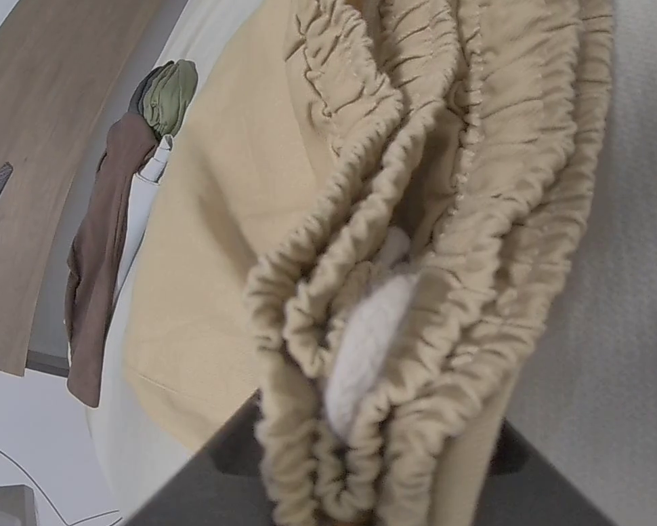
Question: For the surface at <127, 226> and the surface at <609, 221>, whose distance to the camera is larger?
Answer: the surface at <127, 226>

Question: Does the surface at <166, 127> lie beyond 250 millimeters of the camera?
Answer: yes

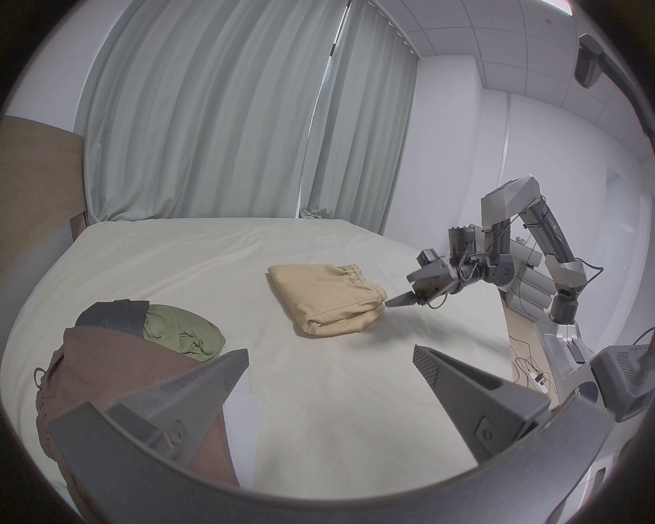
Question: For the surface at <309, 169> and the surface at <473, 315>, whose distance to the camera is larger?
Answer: the surface at <309, 169>

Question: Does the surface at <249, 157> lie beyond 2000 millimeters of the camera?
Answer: no

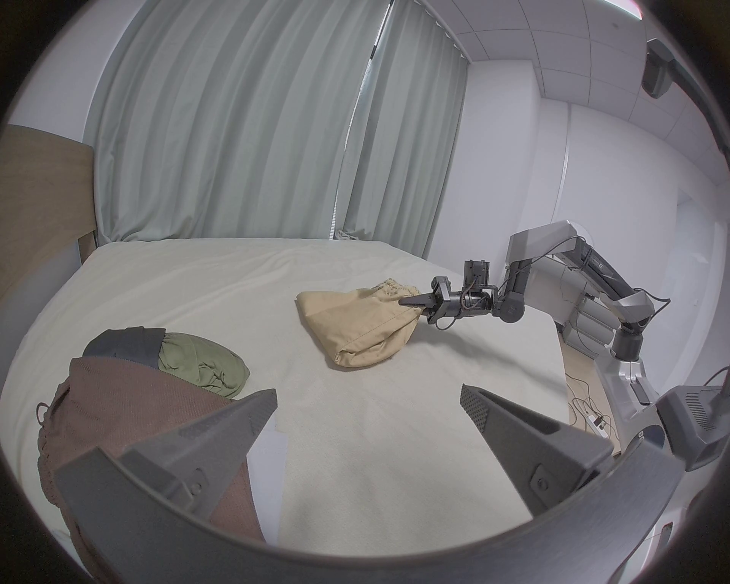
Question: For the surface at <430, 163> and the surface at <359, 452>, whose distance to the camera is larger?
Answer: the surface at <430, 163>

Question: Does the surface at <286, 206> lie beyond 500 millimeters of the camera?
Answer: yes

